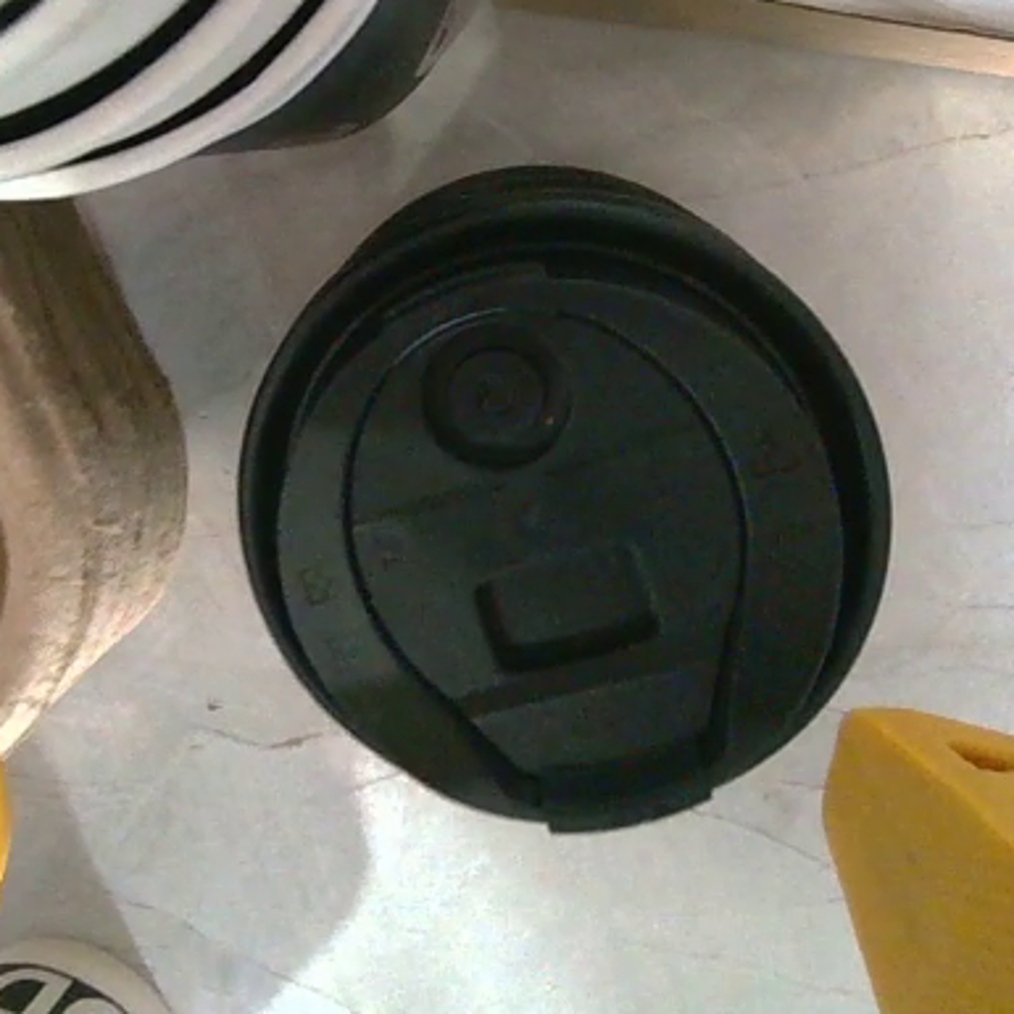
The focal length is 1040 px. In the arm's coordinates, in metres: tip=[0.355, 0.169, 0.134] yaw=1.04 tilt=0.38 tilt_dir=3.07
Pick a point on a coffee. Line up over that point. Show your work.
Coffee: pixel (559, 528)
Spot straight below the gripper: (468, 619)
Error right in the picture ≈ 0.011 m
Error up in the picture ≈ 0.012 m
Picture right, in the arm's axes = (cos(yaw), sin(yaw)) = (cos(1.04), sin(1.04)) = (0.506, 0.862)
Picture up, in the arm's axes = (-sin(yaw), cos(yaw)) = (-0.862, 0.506)
Move = error right · picture right + error up · picture up = 0.011 · (0.506, 0.862) + 0.012 · (-0.862, 0.506) = (-0.005, 0.016) m
Goal = tip + move = (0.355, 0.169) + (-0.005, 0.016) = (0.350, 0.185) m
Length of the move = √((-0.005)² + 0.016²) = 0.017 m
Lined up to begin with (within 0.02 m)? 0.017 < 0.02, so yes
